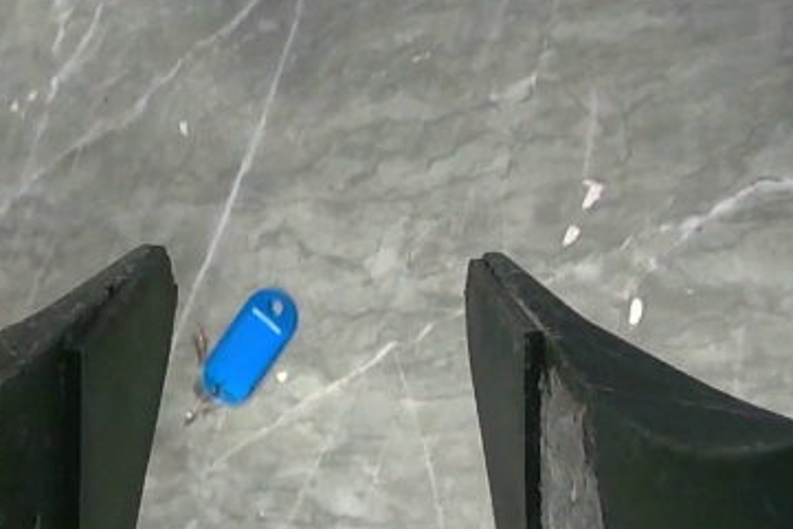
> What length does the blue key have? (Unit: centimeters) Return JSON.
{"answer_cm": 5.0}
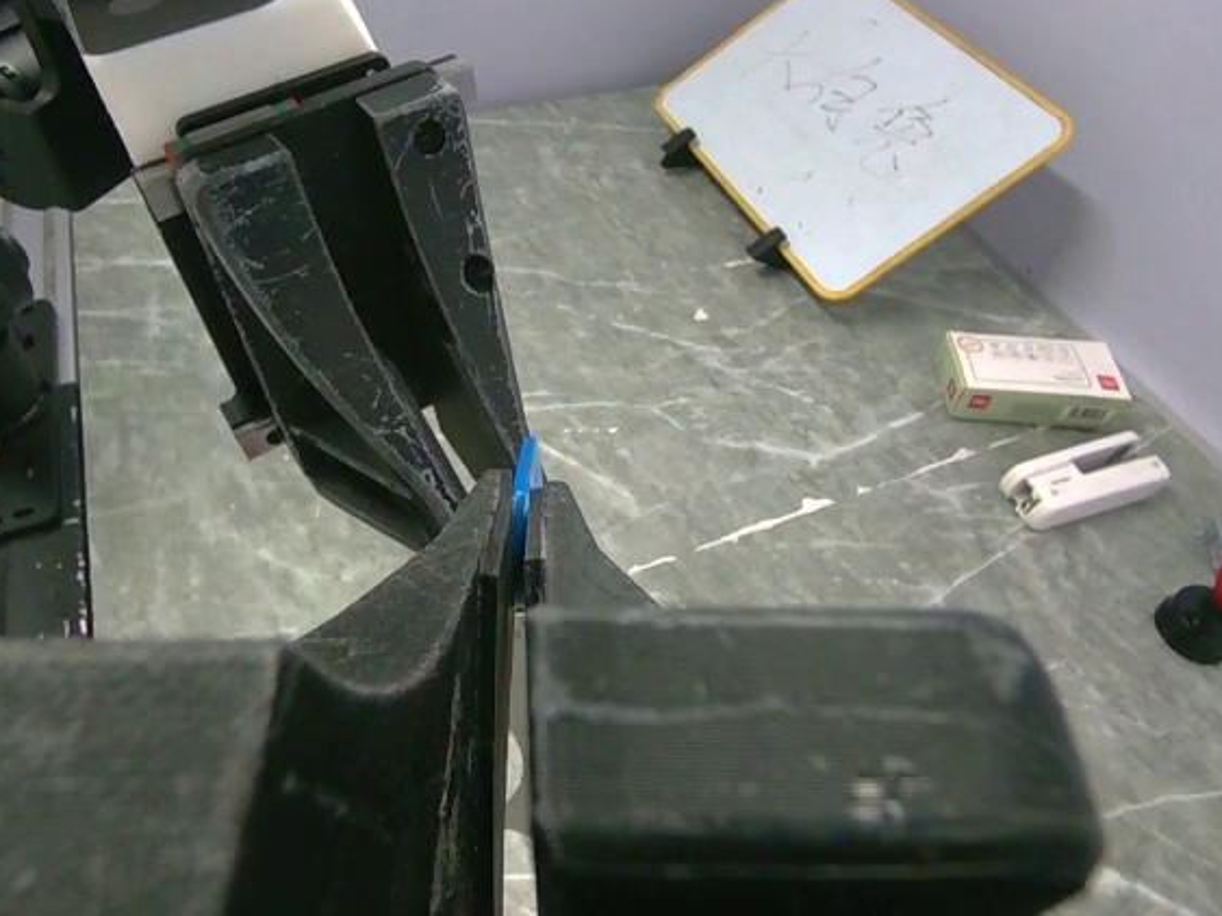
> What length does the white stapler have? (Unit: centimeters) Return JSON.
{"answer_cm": 9.9}
